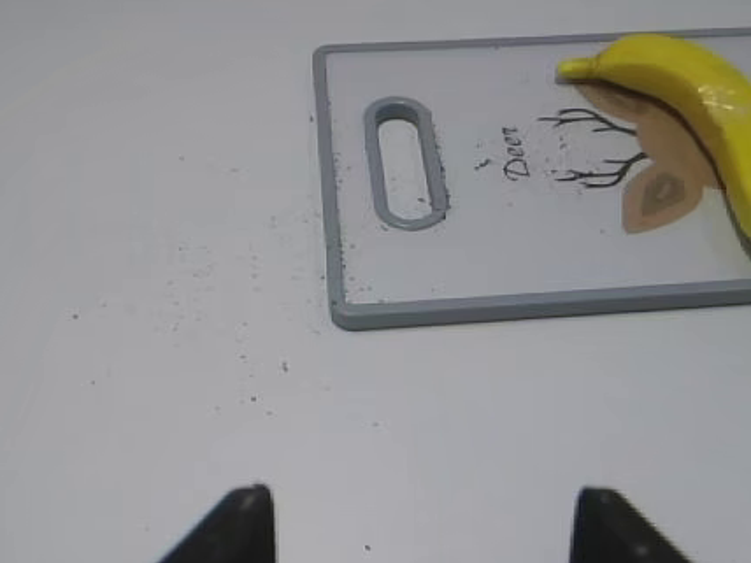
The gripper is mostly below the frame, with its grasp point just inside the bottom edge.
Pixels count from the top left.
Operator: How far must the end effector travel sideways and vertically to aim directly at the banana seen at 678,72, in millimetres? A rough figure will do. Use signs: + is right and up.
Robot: 147, 35
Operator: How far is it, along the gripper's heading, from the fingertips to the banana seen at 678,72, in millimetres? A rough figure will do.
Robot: 405
